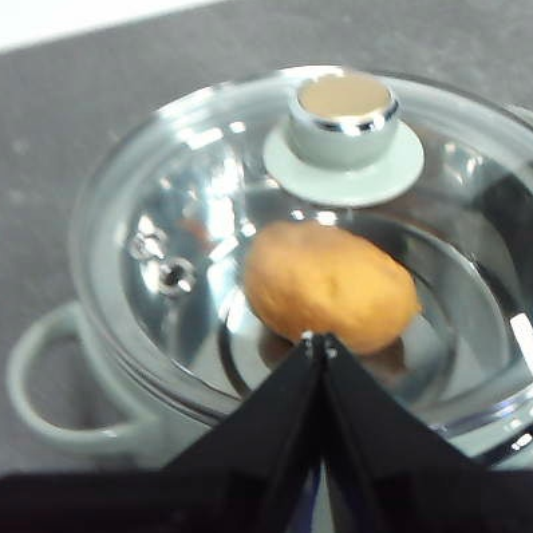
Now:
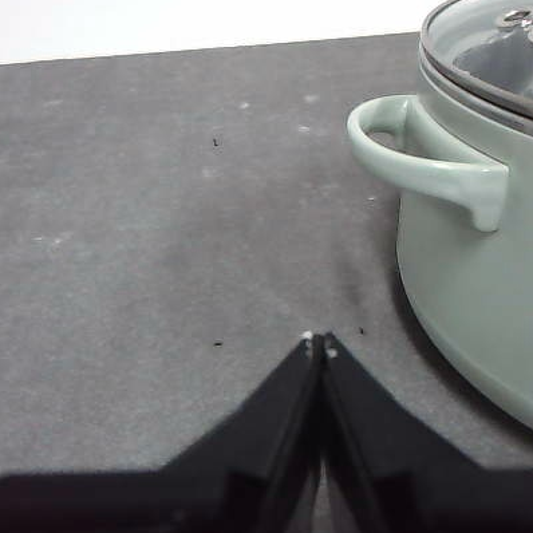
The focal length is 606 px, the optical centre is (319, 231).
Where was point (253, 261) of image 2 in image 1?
out of view
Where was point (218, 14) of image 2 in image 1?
out of view
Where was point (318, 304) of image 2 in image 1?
[52, 446]
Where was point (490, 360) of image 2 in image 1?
hidden
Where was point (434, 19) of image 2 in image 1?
[86, 199]
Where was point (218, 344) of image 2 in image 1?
out of view
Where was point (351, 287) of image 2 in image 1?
[84, 413]
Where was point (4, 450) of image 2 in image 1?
out of view
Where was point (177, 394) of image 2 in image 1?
out of view
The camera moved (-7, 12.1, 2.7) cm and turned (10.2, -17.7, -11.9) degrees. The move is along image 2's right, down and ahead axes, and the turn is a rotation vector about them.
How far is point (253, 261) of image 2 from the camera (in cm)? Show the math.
Same point in image 1: out of view, so can't triangulate
Depth by eye ≈ 36.2 cm
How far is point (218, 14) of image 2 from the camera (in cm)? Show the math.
Same point in image 1: out of view, so can't triangulate
Depth by eye ≈ 73.6 cm
